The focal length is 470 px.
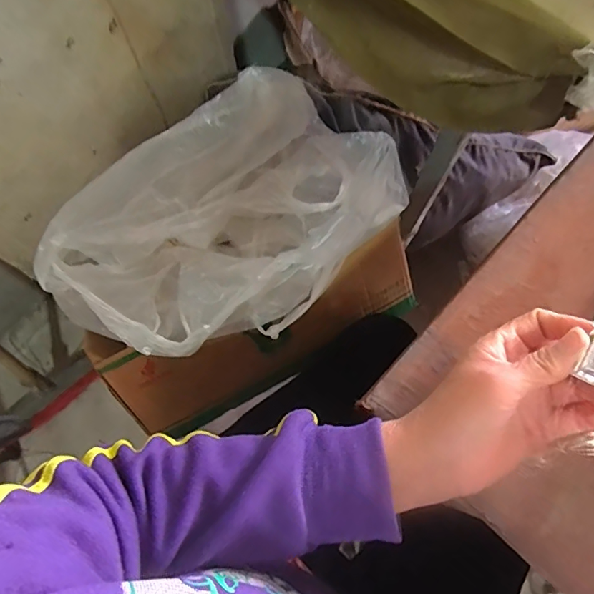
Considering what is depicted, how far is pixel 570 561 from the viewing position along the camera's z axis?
0.945 feet

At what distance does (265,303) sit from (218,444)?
0.734 ft

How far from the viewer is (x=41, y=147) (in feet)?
1.899

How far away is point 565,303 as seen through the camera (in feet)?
1.095

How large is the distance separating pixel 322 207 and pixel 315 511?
1.133 ft

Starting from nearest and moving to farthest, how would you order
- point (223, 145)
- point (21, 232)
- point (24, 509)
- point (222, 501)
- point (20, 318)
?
point (24, 509)
point (222, 501)
point (223, 145)
point (21, 232)
point (20, 318)

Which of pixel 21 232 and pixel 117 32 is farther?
pixel 21 232

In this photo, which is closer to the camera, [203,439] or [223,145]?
[203,439]

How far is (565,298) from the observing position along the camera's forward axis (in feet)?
1.099

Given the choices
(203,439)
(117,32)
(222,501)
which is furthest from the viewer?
(117,32)

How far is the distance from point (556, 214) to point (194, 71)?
22.34 inches

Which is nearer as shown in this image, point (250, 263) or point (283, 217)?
point (250, 263)

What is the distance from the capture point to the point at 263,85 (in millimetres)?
493

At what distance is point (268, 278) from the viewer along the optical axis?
48.2 centimetres

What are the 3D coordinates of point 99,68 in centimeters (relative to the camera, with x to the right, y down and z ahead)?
(-24.2, -28.1, 57.6)

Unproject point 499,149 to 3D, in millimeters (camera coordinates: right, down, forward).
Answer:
(379, -275, 875)

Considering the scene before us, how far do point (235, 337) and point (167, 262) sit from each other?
0.425 feet

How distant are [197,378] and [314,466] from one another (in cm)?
35.2

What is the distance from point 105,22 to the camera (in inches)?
21.50

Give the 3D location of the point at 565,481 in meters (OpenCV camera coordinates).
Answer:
(0.171, 0.118, 0.298)

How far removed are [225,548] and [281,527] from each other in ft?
0.112

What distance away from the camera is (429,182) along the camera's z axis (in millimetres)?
660

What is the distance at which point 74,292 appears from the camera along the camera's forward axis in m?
0.520
